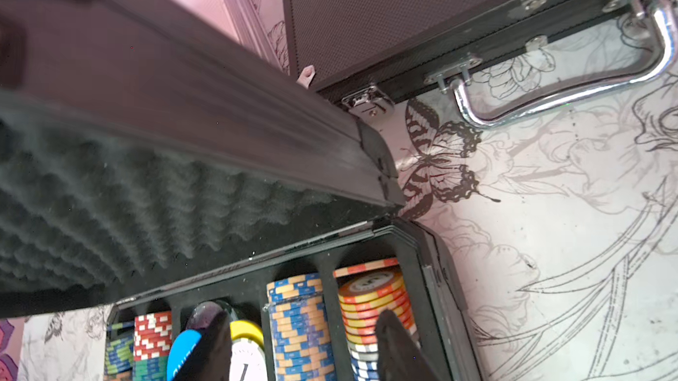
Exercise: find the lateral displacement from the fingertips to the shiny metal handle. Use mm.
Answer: Right by 174 mm.
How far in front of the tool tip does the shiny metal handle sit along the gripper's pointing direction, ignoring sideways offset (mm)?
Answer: 108 mm.
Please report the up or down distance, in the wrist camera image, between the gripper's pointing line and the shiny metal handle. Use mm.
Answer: Up by 67 mm.
